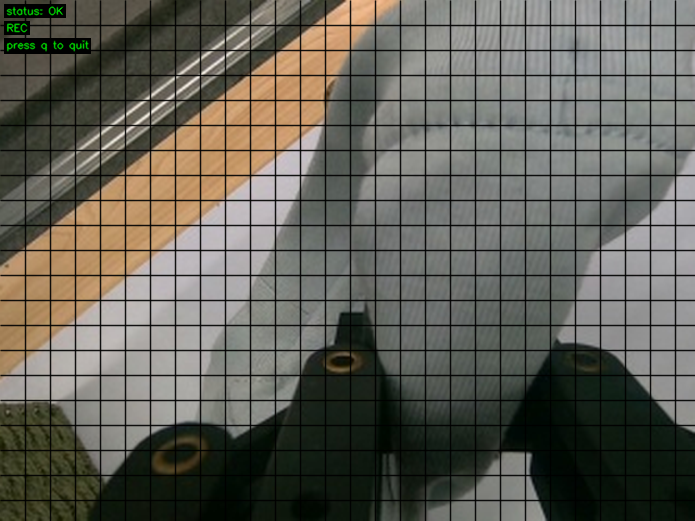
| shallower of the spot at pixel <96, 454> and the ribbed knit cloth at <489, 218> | The ribbed knit cloth at <489, 218>. |
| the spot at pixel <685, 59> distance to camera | 3 inches. |
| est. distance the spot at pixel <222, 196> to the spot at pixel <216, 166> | 1 inch. |
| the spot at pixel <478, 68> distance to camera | 3 inches. |
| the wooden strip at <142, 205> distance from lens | 16 inches. |
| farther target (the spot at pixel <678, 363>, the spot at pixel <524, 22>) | The spot at pixel <678, 363>. |
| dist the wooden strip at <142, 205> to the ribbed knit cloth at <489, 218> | 16 inches. |
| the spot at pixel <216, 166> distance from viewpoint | 16 inches. |
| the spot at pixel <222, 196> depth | 16 inches. |
